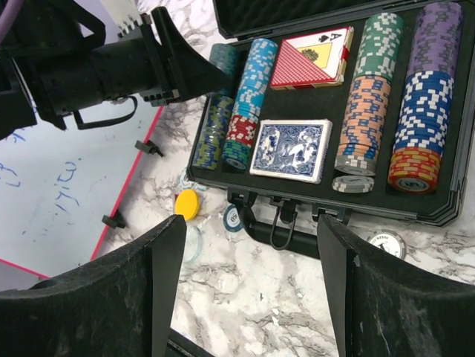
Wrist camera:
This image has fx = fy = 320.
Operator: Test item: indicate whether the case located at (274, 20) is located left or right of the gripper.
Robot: right
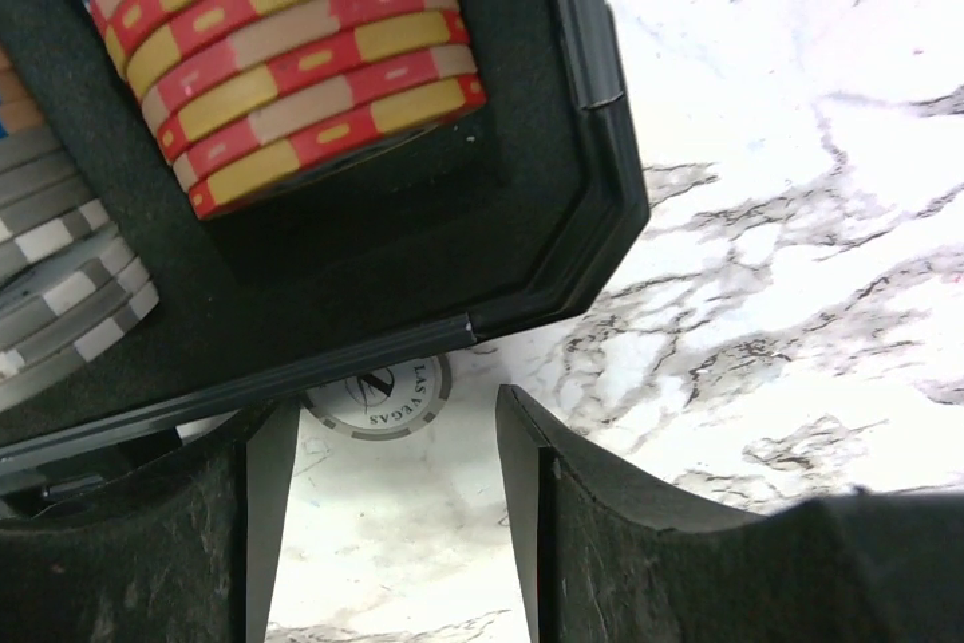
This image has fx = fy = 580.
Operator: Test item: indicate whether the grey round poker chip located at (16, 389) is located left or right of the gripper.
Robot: left
